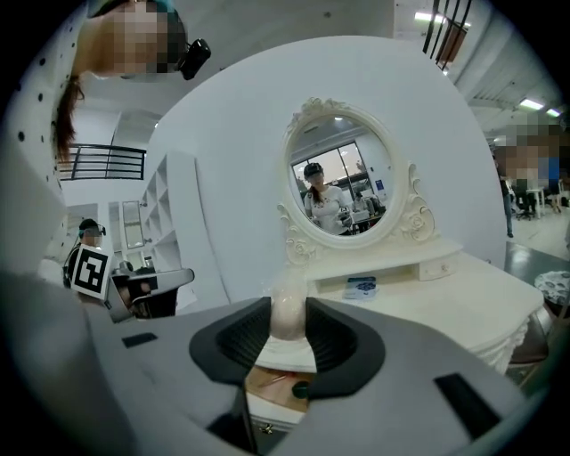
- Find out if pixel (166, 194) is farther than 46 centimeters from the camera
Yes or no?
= Yes
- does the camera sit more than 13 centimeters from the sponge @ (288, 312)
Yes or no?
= No
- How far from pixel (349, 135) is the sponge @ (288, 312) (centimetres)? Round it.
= 70
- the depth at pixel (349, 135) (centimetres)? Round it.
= 50
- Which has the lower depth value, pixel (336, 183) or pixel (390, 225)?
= pixel (390, 225)
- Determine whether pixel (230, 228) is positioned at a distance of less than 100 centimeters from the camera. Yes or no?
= Yes
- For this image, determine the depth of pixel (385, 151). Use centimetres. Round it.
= 45
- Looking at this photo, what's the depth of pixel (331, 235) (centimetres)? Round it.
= 57
